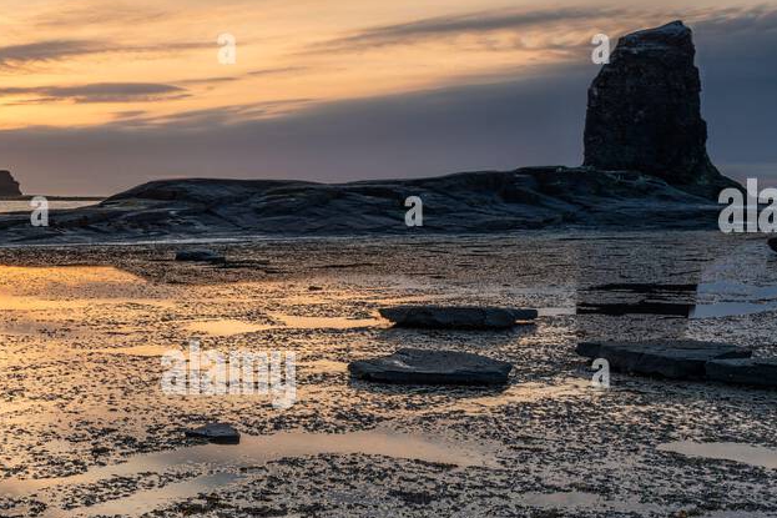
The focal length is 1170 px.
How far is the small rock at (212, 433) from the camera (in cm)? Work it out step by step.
Opposite edges: (185, 432), (240, 435)
Physical span ≈ 37.9 cm
Span in the image = sqrt((240 - 185)^2 + (435 - 432)^2) = 55 px
Distance = focal length * physical span / span in the image = 1170 * 37.9 / 55 = 806.2 cm
